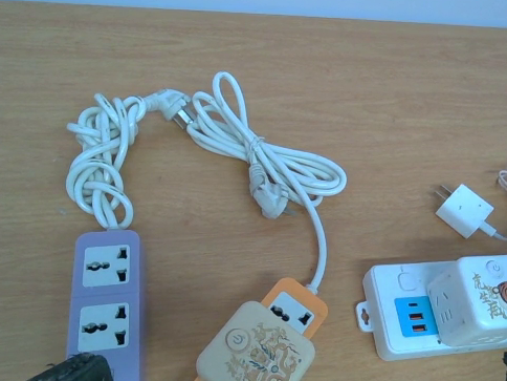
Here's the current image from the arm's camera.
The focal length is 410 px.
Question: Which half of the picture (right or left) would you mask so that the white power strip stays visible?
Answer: left

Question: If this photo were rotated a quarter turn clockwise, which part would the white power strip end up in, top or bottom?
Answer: bottom

